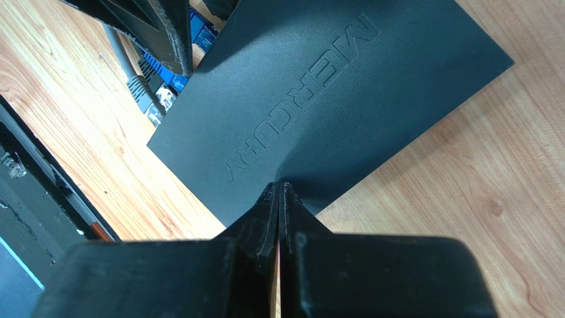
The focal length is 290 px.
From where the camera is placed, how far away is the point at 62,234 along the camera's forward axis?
0.280 metres

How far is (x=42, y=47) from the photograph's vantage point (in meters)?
0.213

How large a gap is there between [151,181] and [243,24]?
146 mm

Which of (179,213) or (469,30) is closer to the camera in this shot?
(469,30)

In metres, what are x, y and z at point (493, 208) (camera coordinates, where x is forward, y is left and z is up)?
(0.145, -0.110, -0.026)

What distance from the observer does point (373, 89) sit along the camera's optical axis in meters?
0.122

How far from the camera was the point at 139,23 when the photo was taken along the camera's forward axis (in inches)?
4.56

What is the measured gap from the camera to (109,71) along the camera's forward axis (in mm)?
199

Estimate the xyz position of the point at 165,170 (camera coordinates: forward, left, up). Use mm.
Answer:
(211, 84, -9)

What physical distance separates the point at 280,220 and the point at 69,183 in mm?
269

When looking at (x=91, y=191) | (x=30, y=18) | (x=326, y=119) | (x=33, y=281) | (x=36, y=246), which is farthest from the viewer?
(x=33, y=281)

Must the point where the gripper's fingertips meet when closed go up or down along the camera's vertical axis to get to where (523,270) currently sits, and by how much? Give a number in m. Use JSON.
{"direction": "down", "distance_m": 0.043}

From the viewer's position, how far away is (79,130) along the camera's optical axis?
228 millimetres

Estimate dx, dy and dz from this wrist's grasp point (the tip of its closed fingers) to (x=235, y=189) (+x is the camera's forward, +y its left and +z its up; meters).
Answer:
(0.014, 0.025, -0.001)

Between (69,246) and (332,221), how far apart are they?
27.0 cm

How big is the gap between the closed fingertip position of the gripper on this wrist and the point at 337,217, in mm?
49

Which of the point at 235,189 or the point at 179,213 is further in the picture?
the point at 179,213

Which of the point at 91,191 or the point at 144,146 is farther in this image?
the point at 91,191

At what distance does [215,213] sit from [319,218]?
6.5 centimetres

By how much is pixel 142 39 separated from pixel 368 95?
0.103 metres

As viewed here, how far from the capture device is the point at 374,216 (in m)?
0.168

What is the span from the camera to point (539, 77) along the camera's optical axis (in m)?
0.122

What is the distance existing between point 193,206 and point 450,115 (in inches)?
6.93

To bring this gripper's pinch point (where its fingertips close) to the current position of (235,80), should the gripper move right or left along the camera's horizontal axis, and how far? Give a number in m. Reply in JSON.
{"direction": "left", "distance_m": 0.021}

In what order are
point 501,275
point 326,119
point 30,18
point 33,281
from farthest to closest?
point 33,281 > point 30,18 > point 501,275 > point 326,119

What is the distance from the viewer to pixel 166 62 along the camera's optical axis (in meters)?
0.135

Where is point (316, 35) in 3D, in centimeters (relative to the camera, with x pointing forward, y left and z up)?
(12.3, -1.6, 5.3)
